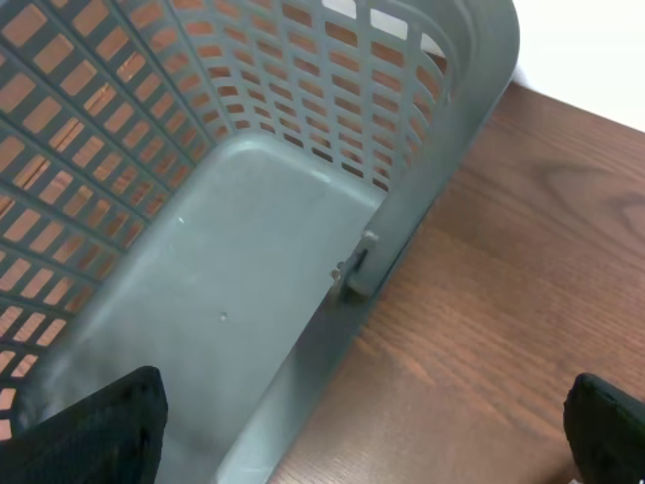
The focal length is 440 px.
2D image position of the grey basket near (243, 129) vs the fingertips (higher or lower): Higher.
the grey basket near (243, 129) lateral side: Left.
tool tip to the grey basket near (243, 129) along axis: 39.3 cm.
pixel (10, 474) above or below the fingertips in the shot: Below.
